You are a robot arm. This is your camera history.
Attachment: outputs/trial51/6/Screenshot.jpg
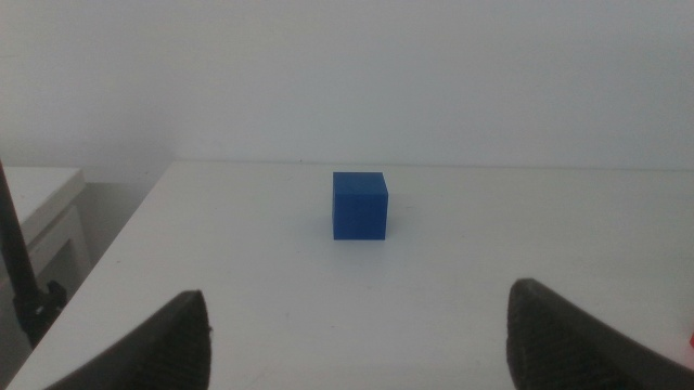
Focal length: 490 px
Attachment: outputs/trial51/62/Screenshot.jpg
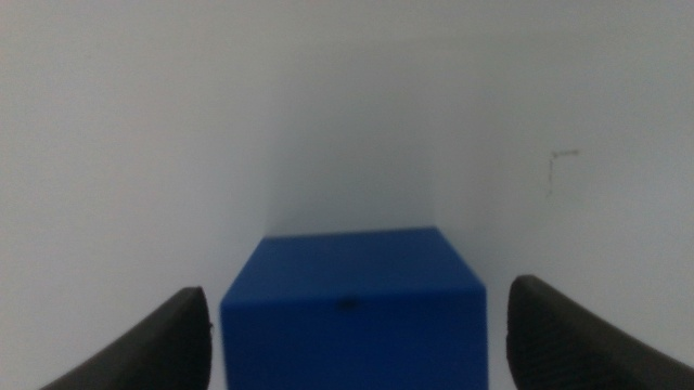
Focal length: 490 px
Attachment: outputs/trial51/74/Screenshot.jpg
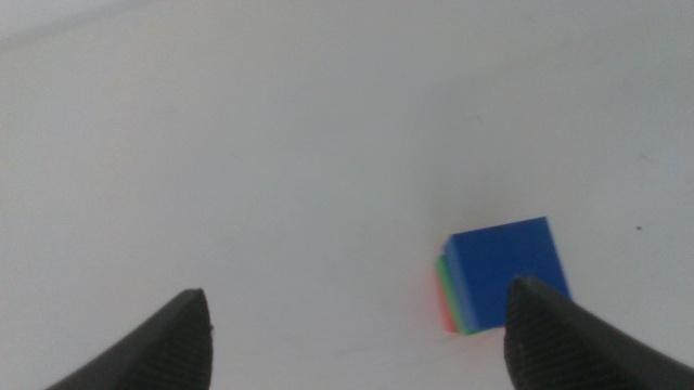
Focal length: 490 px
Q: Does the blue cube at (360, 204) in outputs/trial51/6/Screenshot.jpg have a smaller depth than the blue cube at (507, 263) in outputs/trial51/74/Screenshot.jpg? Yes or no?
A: no
